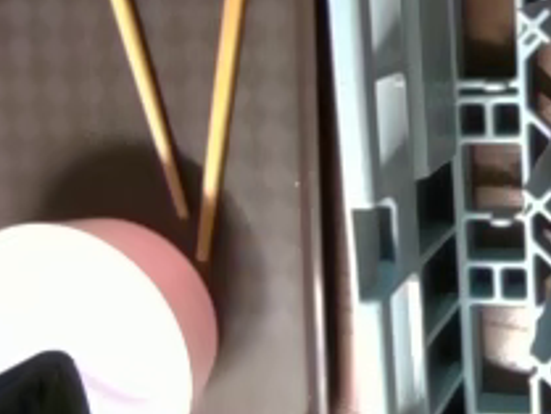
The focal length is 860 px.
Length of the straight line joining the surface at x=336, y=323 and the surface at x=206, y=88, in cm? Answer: The distance is about 11.8 centimetres.
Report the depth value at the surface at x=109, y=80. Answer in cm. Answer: It's roughly 41.2 centimetres from the lens.
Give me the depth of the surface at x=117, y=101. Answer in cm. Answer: Estimated at 41.3 centimetres.
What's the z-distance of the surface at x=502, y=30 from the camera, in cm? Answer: I'd say 32.5 centimetres.
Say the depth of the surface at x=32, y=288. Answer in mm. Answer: Approximately 412 millimetres.
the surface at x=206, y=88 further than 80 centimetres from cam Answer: No.
